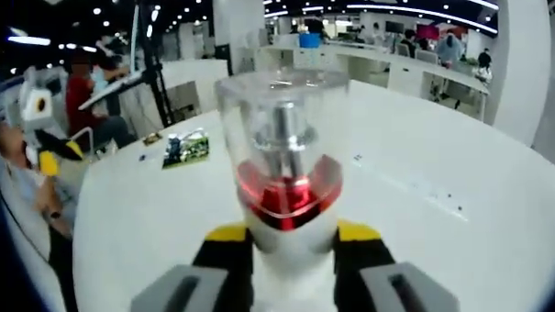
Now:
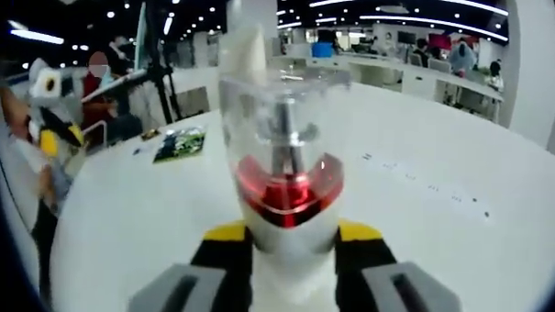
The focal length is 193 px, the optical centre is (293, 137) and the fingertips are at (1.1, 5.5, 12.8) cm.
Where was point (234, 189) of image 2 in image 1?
[235, 193]
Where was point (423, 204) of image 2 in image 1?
[409, 202]
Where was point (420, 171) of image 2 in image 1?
[408, 171]
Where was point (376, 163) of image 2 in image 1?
[366, 163]
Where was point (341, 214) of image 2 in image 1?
[340, 215]
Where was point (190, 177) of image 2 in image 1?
[194, 182]
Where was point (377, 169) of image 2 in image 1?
[367, 169]
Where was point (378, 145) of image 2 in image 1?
[367, 144]
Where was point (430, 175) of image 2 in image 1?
[418, 175]
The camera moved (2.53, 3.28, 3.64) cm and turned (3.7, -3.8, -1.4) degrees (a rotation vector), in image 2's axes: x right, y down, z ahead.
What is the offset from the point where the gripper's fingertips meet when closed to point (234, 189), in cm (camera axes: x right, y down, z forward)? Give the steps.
Match in image 1: (235, 193)
Lens distortion: small
With the camera's turn undone = (235, 193) rotated by (-3.7, 3.8, 1.4) degrees = (246, 204)
Disparity in y = 204 - 189 = 15 px
Pixels from centre = 204 - 137 = 67 px
Depth = (focal length · move down - pixels from centre · move ahead) / disparity = (193 · 3.28 - 67 · 3.64) / 15 = (633.04 - 243.88) / 15 = 389.16 / 15 = 25.9 cm
Right of the camera ≈ -8.5 cm
Down from the camera ≈ 7.4 cm
Offset = (right, down, depth) - fingertips = (-8.5, 7.4, 25.9) - (1.1, 5.5, 12.8) = (-9.6, 1.9, 13.1) cm
Between the fingers? no
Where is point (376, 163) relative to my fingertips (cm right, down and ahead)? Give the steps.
Match in image 1: (366, 163)
Lens distortion: small
With the camera's turn undone = (366, 163) rotated by (-3.7, 3.8, 1.4) degrees = (381, 179)
Disparity in y = 179 - 163 = 16 px
Pixels from centre = 179 - 137 = 42 px
Depth = (focal length · move down - pixels from centre · move ahead) / disparity = (193 · 3.28 - 42 · 3.64) / 16 = (633.04 - 152.88) / 16 = 480.16 / 16 = 30.0 cm
Right of the camera ≈ 13.8 cm
Down from the camera ≈ 4.3 cm
Offset = (right, down, depth) - fingertips = (13.8, 4.3, 30.0) - (1.1, 5.5, 12.8) = (12.7, -1.2, 17.2) cm
Between the fingers? no
